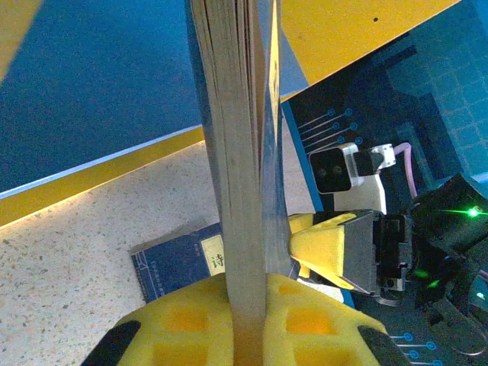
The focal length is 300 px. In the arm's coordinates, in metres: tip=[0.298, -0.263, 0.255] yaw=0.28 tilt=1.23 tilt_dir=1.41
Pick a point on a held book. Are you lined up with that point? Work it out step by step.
Held book: pixel (237, 137)
Where the gripper would land if lowered vertically: (9, 329)
Error right in the picture ~ -0.039 m (measured parallel to the ground, though from here the point appears right of the landing spot)
Error up in the picture ~ 0.021 m
Picture right, in the arm's axes = (cos(yaw), sin(yaw)) = (cos(0.28), sin(0.28)) = (0.961, 0.276)
Picture up, in the arm's axes = (-sin(yaw), cos(yaw)) = (-0.276, 0.961)
Move = error right * picture right + error up * picture up = -0.039 * (0.961, 0.276) + 0.021 * (-0.276, 0.961) = (-0.043, 0.009) m
Target = tip + move = (0.298, -0.263) + (-0.043, 0.009) = (0.255, -0.254) m
Distance to move = sqrt((-0.043)**2 + 0.009**2) = 0.044 m
Lined up (within 0.02 m)? 0.044 >= 0.02, so no
